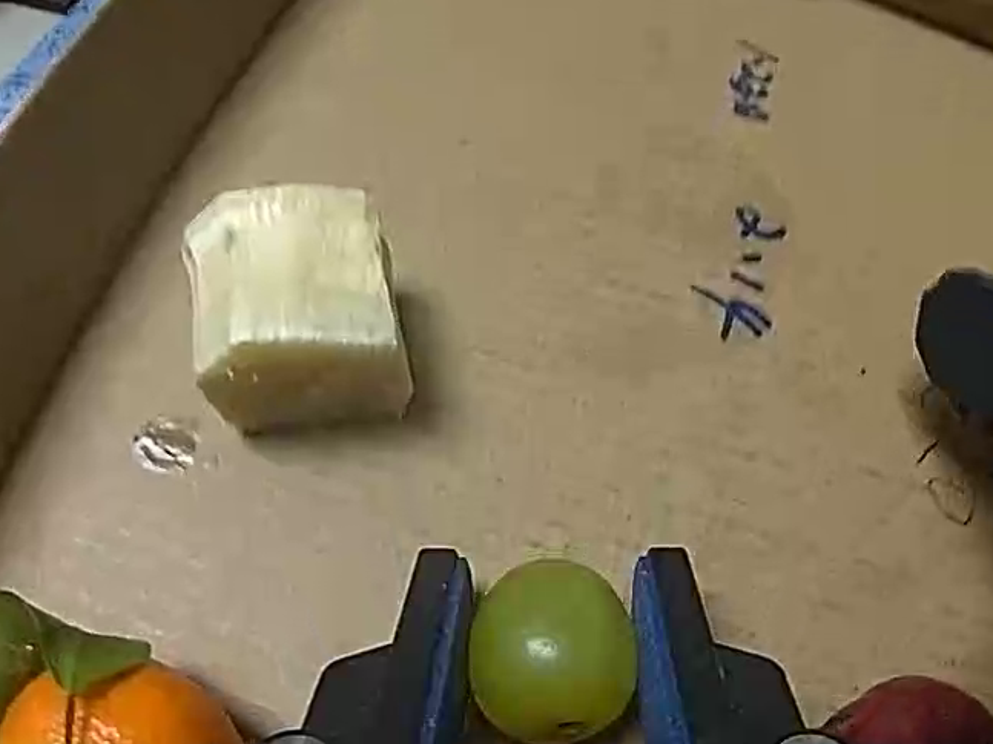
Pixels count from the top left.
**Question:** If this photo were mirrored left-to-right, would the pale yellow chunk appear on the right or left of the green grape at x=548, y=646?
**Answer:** right

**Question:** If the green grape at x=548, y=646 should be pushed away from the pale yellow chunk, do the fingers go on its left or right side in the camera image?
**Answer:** left

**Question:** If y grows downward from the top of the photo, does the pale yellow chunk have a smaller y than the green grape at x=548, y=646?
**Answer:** yes

